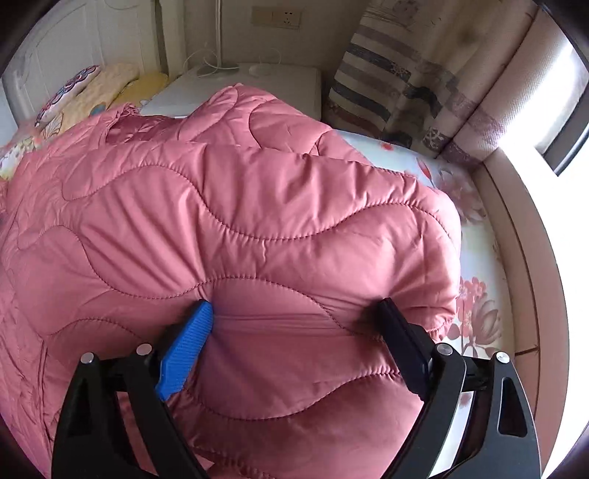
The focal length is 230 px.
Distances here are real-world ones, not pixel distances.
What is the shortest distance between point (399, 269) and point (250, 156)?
0.322 ft

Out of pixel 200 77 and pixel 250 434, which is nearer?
pixel 250 434

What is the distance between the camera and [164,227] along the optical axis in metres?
0.105

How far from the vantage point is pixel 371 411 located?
7.9 cm

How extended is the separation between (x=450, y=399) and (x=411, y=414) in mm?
51

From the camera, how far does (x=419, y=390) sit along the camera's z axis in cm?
6.1

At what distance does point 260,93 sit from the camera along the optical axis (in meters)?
0.168

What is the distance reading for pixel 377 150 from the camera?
21.5 centimetres

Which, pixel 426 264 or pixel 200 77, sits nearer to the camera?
pixel 426 264

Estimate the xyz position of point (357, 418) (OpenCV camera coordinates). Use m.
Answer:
(0.028, 0.078, 0.078)

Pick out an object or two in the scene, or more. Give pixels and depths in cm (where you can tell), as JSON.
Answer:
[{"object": "striped curtain", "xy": [405, 74]}, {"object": "coat", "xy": [258, 206], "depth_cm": 10.9}, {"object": "white nightstand", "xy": [258, 85]}, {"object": "floral bed sheet", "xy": [475, 258], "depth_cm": 16.4}]

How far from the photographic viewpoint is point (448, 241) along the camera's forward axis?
0.108 metres

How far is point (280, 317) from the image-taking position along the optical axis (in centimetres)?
10.4

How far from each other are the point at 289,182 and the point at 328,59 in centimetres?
84.3

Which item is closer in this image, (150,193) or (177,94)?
(150,193)

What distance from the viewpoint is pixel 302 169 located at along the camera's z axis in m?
0.116

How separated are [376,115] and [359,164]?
0.490m

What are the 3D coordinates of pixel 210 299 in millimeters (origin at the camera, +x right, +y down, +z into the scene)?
(-42, 28, 107)
